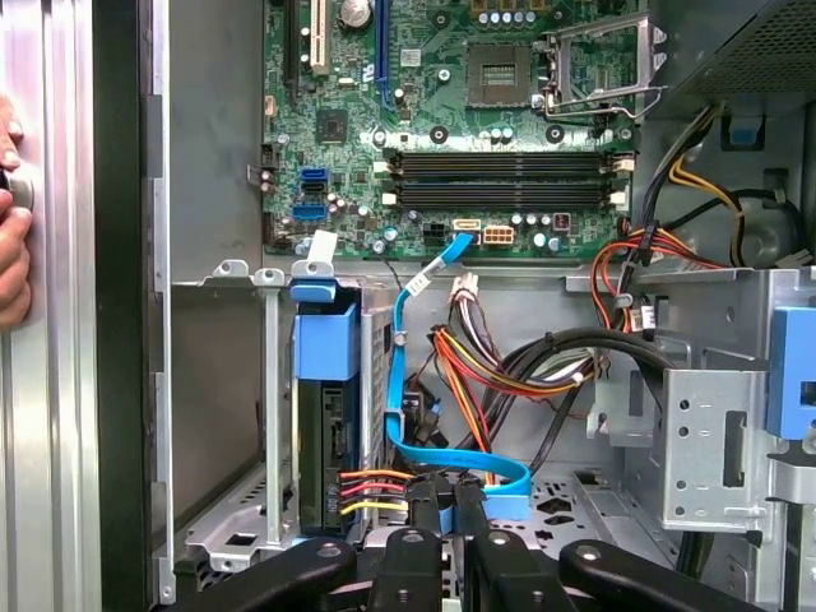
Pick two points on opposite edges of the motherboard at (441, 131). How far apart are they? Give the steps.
True size ~ 24.6 cm
Opposite edges: (264, 131), (635, 131)
Apparent size = 635 - 264 = 371 px
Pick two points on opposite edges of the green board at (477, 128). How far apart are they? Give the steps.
True size ~ 24.5 cm
Opposite edges: (263, 127), (633, 130)
Apparent size = sqrt((633 - 263)**2 + (130 - 127)**2) = 370 px
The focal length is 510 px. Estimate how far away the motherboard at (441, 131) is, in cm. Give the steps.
Depth = focal length * true size / apparent size = 510 * 24.6 / 371 = 33.8 cm
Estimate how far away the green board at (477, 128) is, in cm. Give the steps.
Depth = focal length * true size / apparent size = 510 * 24.5 / 370 = 33.8 cm
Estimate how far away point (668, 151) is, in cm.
33.0
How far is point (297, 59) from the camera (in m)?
0.34
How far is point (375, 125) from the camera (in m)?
0.34
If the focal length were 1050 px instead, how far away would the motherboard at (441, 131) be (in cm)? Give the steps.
Depth = focal length * true size / apparent size = 1050 * 24.6 / 371 = 69.6 cm
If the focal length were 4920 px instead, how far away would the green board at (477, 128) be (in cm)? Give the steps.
Depth = focal length * true size / apparent size = 4920 * 24.5 / 370 = 325.8 cm
